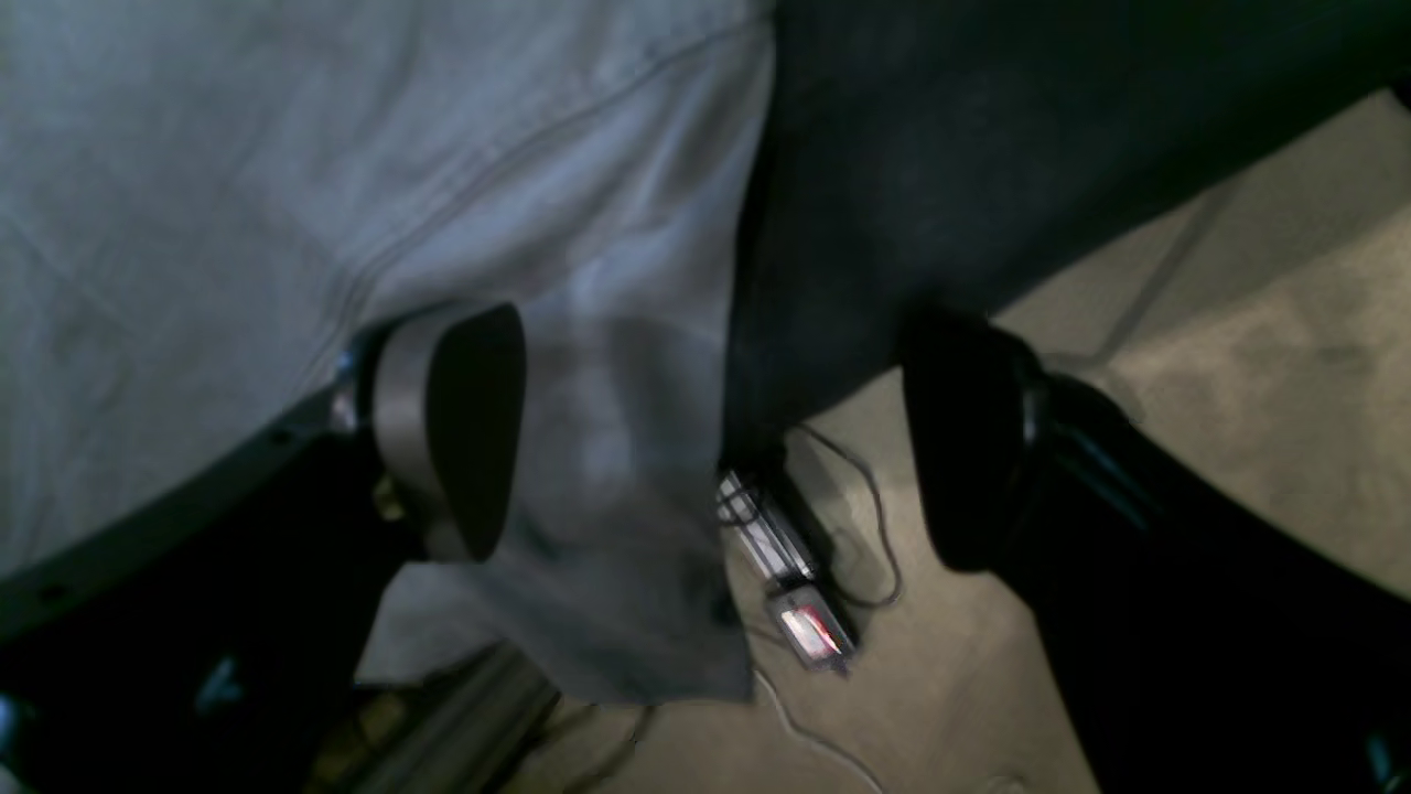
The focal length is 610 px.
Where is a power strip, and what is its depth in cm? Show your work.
Position in the image: (799, 600)
Endpoints: (765, 584), (818, 557)
Apparent size = sqrt((818 - 765)^2 + (584 - 557)^2) = 59 px
Physical size ≈ 8.8 cm
Distance from the camera = focal length * physical size / apparent size = 610 * 8.8 / 59 = 91.0 cm
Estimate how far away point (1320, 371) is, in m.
0.67
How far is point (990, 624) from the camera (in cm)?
87.7
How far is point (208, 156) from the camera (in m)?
0.20
